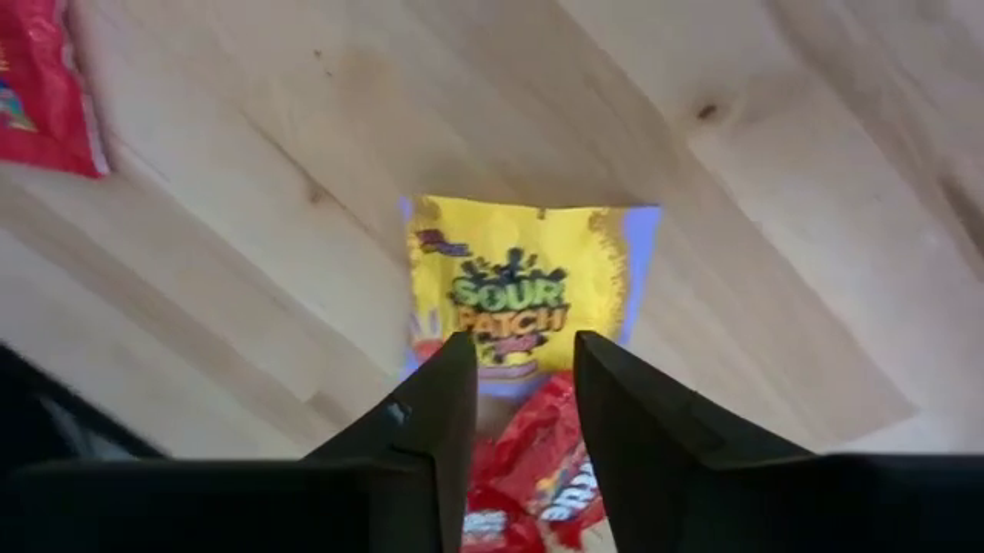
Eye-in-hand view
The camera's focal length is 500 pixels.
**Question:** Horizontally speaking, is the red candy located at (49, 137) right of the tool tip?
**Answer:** No

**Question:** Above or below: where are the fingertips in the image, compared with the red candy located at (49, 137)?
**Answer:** Below

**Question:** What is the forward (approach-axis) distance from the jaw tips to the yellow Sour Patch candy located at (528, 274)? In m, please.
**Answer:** 0.043 metres

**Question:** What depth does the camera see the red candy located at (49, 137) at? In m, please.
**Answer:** 0.167 metres

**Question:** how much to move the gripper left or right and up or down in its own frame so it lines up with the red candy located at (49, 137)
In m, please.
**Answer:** Left 0.159 metres; up 0.041 metres

